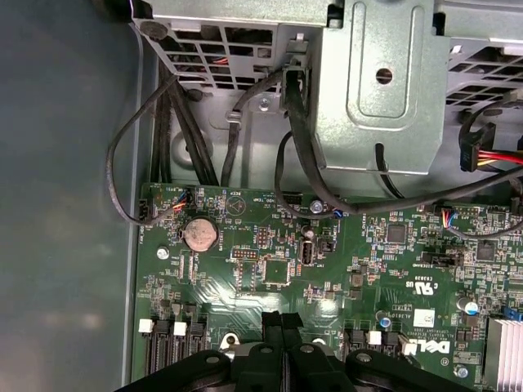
What would the coordinates of the round coin battery be in the camera's reference frame (x right, y forward, z up), in millimetres? Answer: -37, 197, -21
